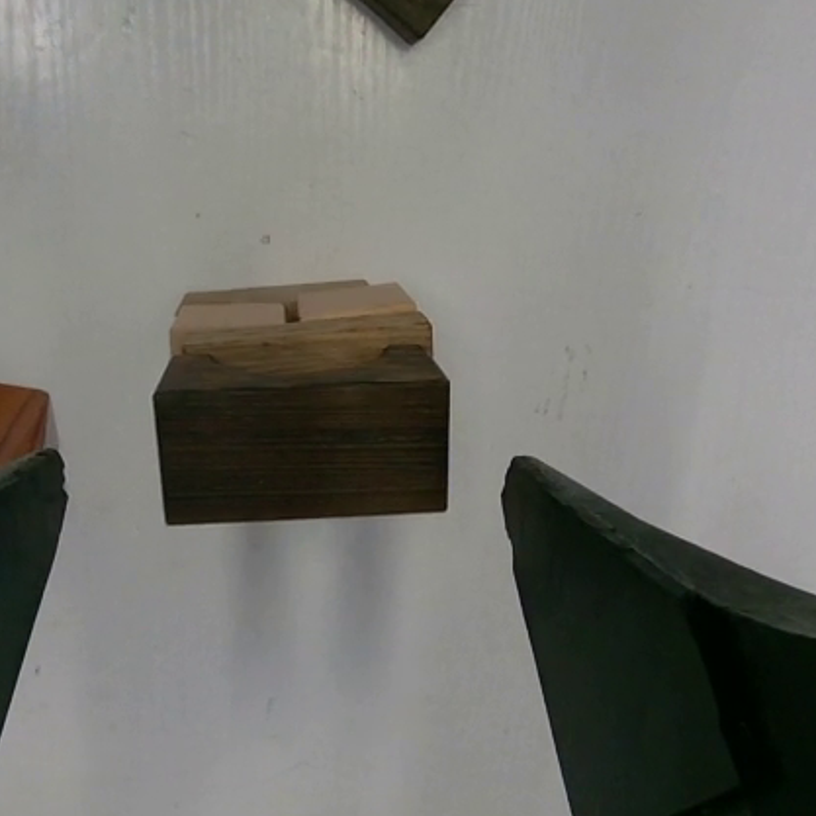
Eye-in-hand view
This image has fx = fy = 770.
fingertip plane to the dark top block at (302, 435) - 9 mm.
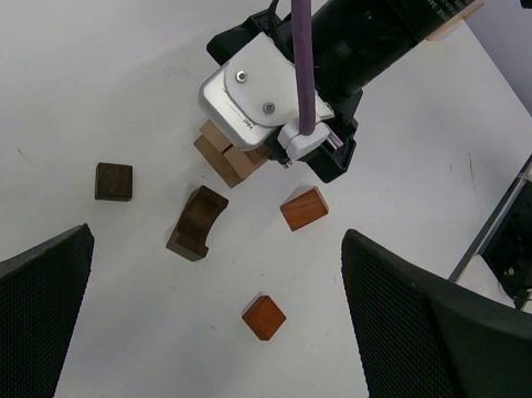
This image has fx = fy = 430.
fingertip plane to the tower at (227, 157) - 197 mm.
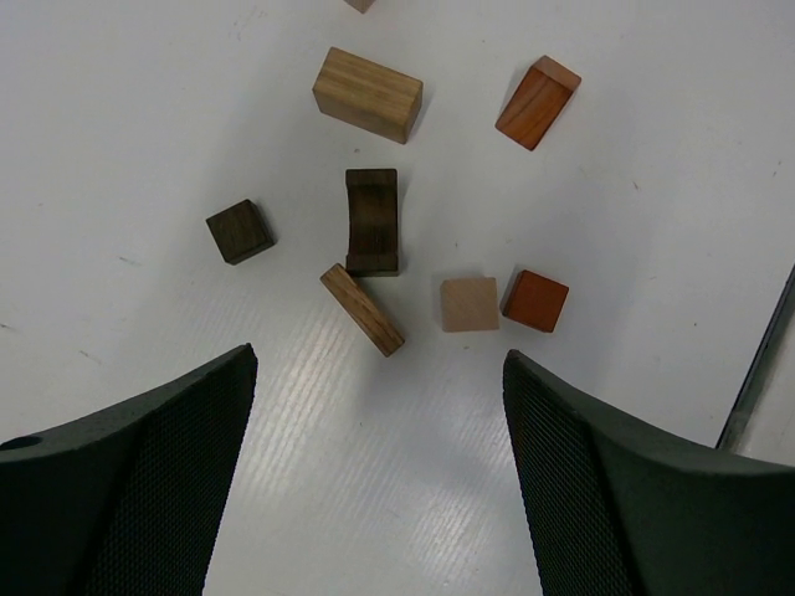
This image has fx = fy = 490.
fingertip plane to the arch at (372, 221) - 142 mm.
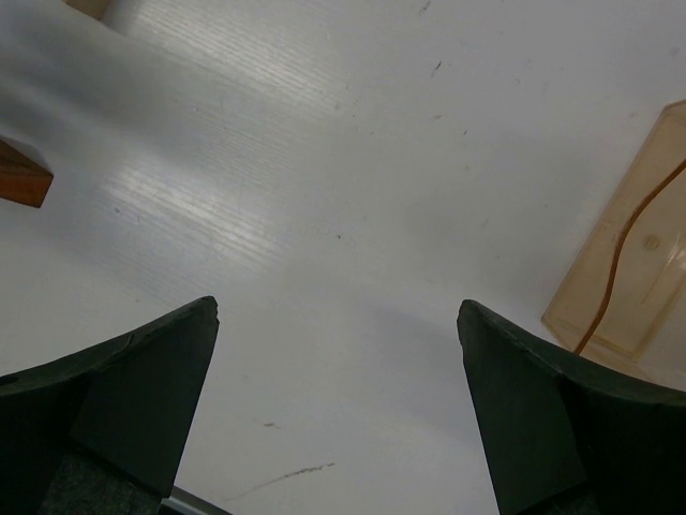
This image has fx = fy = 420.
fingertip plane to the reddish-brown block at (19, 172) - 149 mm.
